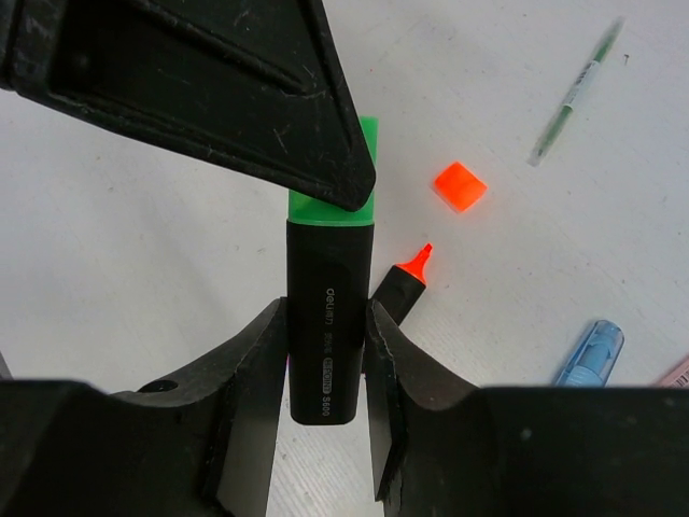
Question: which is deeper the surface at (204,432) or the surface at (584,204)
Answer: the surface at (584,204)

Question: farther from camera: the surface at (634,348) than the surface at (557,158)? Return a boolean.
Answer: false

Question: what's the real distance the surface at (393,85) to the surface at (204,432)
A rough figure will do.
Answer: 35 cm

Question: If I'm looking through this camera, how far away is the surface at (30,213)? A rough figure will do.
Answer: 35 cm

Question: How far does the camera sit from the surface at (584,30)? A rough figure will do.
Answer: 35 cm

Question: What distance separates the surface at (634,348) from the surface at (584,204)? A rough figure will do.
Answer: 10 cm

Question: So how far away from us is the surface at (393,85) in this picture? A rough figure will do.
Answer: 35 cm

